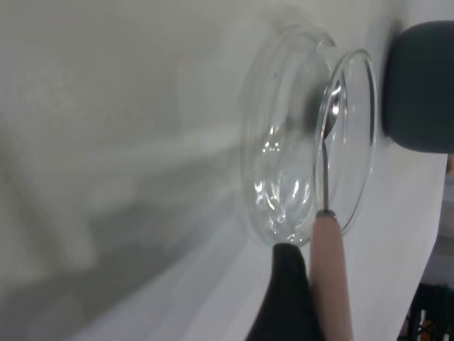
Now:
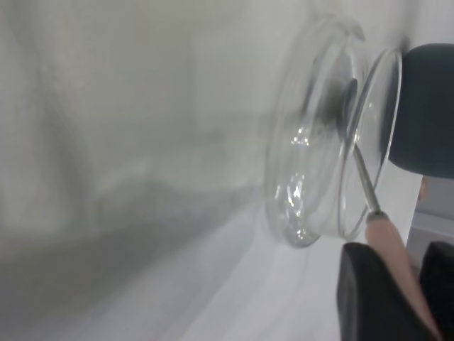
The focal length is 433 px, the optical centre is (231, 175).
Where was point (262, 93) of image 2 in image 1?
[233, 111]
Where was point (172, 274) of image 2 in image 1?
[166, 286]
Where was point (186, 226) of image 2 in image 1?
[173, 242]
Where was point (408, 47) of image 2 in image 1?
[401, 29]
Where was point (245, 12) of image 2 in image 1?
[202, 45]
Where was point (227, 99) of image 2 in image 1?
[196, 124]
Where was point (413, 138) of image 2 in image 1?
[414, 119]
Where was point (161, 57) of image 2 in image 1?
[121, 103]
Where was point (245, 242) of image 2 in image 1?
[241, 247]
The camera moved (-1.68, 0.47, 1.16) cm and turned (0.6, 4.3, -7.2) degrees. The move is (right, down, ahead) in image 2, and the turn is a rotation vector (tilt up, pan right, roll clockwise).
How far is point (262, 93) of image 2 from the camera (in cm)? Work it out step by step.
Same point in image 1: (233, 111)
Lens distortion: small
Without the rotation = (233, 111) rotated by (-0.6, -4.3, 7.2) degrees = (208, 114)
Disparity in x = 208 - 262 = -54 px
Pixels from centre = 208 - 231 = -23 px
Depth = (focal length · move right - pixels from centre · move ahead) / disparity = (433 · (-1.68) - (-23) · 1.16) / (-54) = (-727.44 - (-26.68)) / (-54) = -700.76 / (-54) = 13.0 cm
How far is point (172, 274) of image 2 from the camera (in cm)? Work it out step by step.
Same point in image 1: (166, 286)
Lens distortion: small
Without the rotation = (166, 286) rotated by (-0.6, -4.3, 7.2) degrees = (118, 281)
Disparity in x = 118 - 172 = -54 px
Pixels from centre = 118 - 231 = -113 px
Depth = (focal length · move right - pixels from centre · move ahead) / disparity = (433 · (-1.68) - (-113) · 1.16) / (-54) = (-727.44 - (-131.08)) / (-54) = -596.36 / (-54) = 11.0 cm
